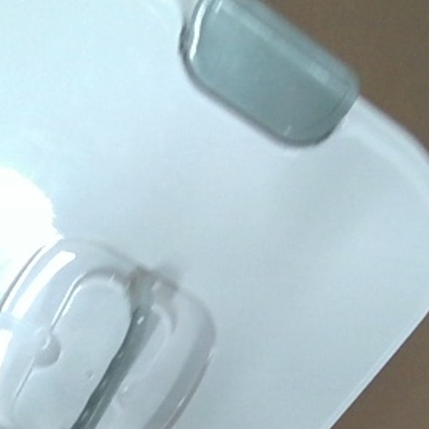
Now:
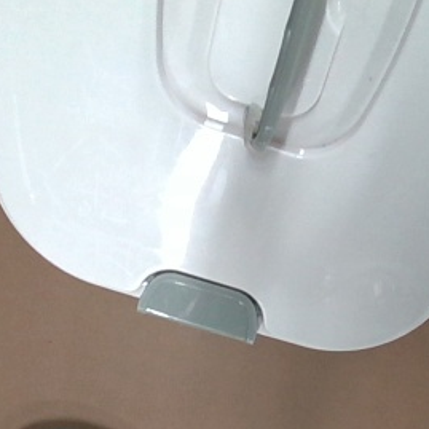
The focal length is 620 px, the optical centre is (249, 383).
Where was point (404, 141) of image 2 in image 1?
out of view
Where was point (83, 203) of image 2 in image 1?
out of view
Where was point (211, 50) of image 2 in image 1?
[17, 396]
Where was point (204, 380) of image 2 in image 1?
out of view
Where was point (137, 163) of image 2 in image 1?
out of view
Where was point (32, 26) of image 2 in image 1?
out of view
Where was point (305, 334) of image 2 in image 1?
out of view
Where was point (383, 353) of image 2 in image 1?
out of view
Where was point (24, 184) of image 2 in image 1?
out of view
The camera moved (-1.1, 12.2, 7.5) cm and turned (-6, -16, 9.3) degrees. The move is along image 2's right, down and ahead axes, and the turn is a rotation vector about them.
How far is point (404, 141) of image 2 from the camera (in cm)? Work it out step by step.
Match in image 1: out of view, so can't triangulate
Estimated depth ≈ 26.7 cm
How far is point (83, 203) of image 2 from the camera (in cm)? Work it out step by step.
Match in image 1: out of view, so can't triangulate
Estimated depth ≈ 30.1 cm
